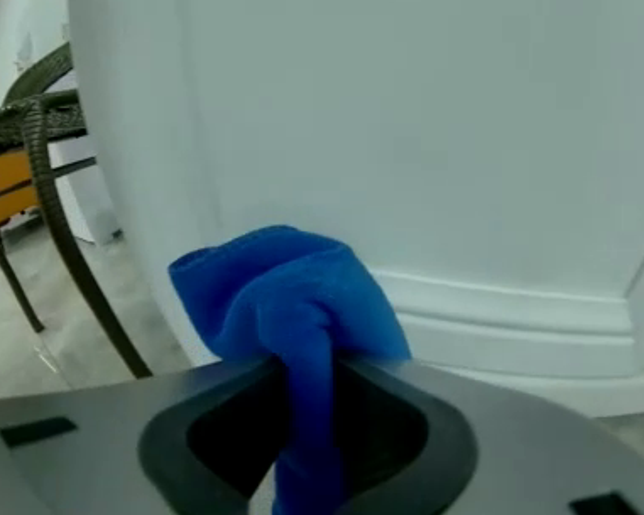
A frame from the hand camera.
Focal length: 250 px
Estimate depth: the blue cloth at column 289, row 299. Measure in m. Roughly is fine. Approximately 0.10 m.
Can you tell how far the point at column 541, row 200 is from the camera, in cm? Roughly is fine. Approximately 7 cm.
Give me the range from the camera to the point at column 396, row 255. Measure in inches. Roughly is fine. Approximately 4 in.
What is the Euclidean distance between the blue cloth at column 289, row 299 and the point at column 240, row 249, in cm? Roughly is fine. Approximately 3 cm.
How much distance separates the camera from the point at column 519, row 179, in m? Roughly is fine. Approximately 0.07 m.
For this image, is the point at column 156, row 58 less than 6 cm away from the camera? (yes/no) No.
